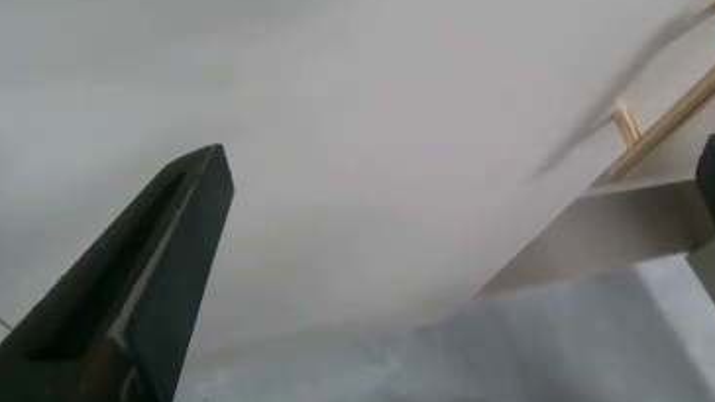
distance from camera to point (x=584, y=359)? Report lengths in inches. About 35.4 in.
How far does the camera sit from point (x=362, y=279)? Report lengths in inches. It's about 19.9 in away.
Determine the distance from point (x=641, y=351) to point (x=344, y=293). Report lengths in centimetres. roughly 60.2 cm
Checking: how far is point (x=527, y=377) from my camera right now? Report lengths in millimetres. Its depth is about 875 mm.
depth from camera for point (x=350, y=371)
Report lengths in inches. It's roughly 33.0 in from the lens.
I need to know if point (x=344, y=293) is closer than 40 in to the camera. Yes.
